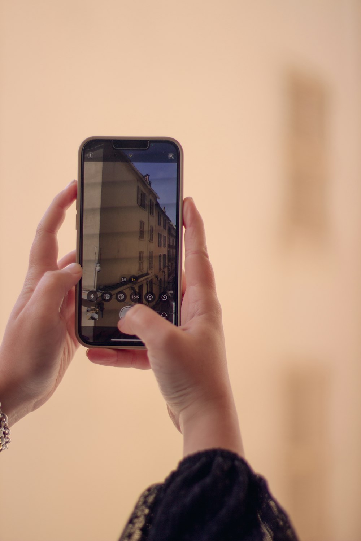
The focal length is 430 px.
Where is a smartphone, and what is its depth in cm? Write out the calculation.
Location: (127, 234)
Edge pixels: (117, 348), (135, 138)
Apparent span = √((135 - 117)² + (348 - 138)²) = 211 px
Physical span ≈ 14.8 cm
Distance = focal length × physical span / apparent span = 430 × 14.8 / 211 = 30.2 cm
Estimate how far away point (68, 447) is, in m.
0.386
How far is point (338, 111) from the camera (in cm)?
42.5
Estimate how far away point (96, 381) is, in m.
0.385
